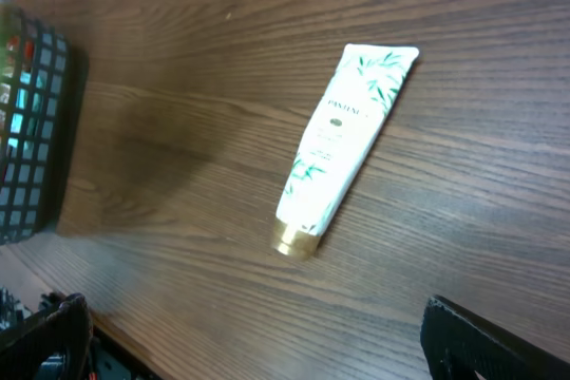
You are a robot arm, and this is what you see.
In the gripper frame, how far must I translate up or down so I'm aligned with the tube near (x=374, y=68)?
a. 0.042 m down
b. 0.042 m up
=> b
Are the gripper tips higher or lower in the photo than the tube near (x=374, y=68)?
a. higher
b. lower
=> b
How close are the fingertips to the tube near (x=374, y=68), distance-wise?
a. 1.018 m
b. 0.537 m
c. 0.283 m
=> c
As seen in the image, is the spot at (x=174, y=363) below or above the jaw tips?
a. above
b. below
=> b
